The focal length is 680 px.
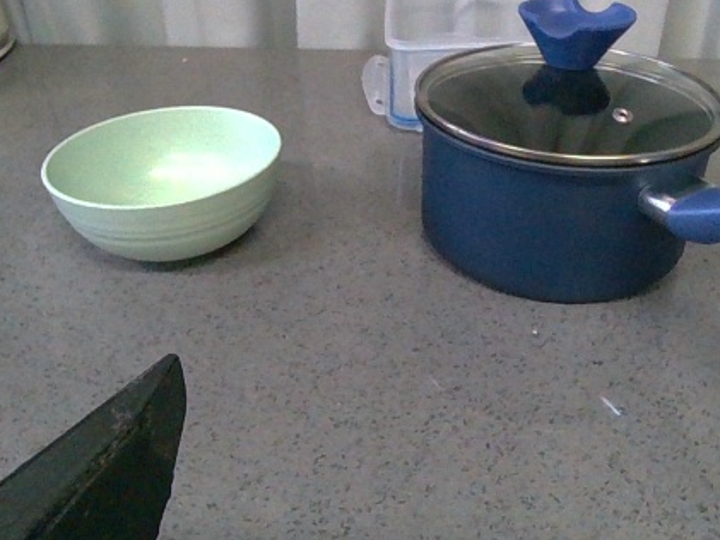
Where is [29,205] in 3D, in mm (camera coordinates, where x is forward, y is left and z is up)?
(473, 225, 44)

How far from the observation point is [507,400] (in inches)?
12.19

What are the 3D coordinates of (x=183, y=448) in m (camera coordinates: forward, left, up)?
(0.294, 0.073, -0.074)

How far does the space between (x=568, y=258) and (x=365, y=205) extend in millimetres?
159

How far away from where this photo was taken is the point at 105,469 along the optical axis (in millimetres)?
80

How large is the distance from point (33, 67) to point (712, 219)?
689 millimetres

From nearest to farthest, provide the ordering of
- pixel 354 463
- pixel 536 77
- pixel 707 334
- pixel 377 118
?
1. pixel 354 463
2. pixel 707 334
3. pixel 536 77
4. pixel 377 118

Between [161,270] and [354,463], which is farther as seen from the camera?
[161,270]

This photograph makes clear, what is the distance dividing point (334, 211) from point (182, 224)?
0.121m

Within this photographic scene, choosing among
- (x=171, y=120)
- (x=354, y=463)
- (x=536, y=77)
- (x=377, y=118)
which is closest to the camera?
(x=354, y=463)

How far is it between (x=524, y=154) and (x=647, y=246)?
0.283ft

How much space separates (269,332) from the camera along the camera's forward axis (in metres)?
0.354

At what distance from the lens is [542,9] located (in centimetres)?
36.2

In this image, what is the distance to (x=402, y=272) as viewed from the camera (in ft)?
1.294

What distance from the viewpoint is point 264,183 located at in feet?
1.280

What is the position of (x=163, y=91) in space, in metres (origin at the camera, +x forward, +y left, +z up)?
(0.655, 0.189, 0.173)

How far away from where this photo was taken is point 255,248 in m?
0.419

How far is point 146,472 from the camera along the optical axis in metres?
0.090

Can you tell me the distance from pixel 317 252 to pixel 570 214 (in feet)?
0.510

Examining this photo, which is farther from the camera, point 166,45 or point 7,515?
point 166,45

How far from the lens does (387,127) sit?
1.865 feet

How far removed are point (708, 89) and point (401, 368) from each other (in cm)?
23.3

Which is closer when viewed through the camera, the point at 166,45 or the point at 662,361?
the point at 662,361
